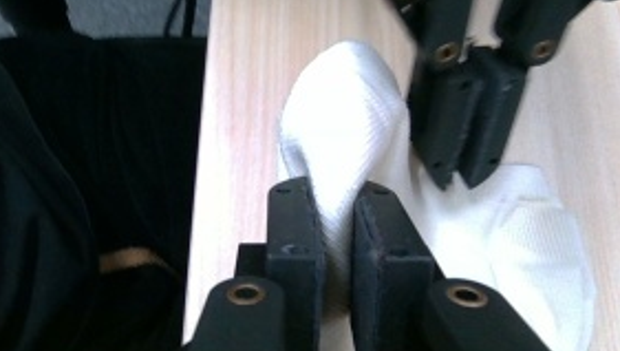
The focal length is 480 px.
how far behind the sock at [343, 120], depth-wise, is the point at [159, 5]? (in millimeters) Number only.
901
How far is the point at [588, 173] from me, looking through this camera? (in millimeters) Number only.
200
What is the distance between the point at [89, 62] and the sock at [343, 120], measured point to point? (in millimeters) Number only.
283
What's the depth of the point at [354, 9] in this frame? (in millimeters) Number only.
225
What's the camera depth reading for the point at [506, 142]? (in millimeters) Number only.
153
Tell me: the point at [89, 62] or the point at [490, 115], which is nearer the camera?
point at [490, 115]
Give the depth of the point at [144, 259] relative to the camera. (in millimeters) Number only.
293
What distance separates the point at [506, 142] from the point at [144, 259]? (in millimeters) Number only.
225
